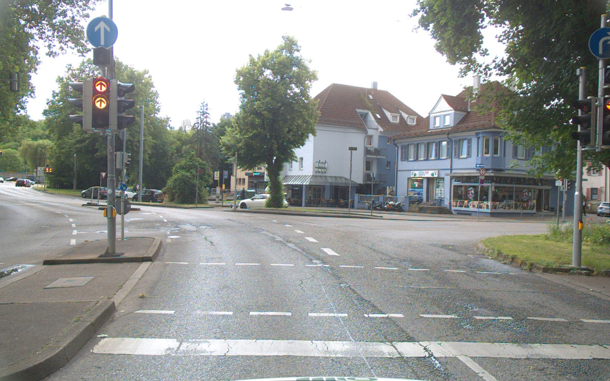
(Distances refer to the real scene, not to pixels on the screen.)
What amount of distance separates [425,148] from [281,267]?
43.0 m

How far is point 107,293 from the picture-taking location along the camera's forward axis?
7050mm

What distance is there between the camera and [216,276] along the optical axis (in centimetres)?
882

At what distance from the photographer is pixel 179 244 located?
13445 millimetres

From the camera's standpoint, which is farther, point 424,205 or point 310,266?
point 424,205

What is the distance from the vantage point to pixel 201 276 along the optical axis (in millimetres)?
8717

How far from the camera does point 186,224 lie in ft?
69.8

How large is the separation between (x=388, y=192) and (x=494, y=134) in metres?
13.4

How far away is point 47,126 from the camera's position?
262 feet

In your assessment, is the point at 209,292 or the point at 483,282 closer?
the point at 209,292

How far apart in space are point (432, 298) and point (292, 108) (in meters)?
28.2

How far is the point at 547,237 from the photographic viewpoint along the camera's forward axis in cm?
2028

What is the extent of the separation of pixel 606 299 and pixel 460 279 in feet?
7.51

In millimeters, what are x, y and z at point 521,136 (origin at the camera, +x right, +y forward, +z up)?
(7318, 17771, 1697)

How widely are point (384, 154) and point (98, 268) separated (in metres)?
53.5

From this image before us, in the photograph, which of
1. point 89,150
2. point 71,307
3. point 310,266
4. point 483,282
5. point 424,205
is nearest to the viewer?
point 71,307

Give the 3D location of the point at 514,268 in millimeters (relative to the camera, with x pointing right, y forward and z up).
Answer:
(4488, 11236, -1688)

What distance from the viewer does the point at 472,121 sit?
4668 cm

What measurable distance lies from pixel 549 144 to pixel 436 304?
484 inches

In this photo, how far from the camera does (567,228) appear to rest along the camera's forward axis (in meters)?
20.2

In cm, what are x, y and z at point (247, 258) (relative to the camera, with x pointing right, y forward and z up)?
(-135, 1105, -147)

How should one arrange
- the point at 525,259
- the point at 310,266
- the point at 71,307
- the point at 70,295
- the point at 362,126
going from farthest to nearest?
1. the point at 362,126
2. the point at 525,259
3. the point at 310,266
4. the point at 70,295
5. the point at 71,307

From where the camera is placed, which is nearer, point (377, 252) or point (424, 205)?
point (377, 252)
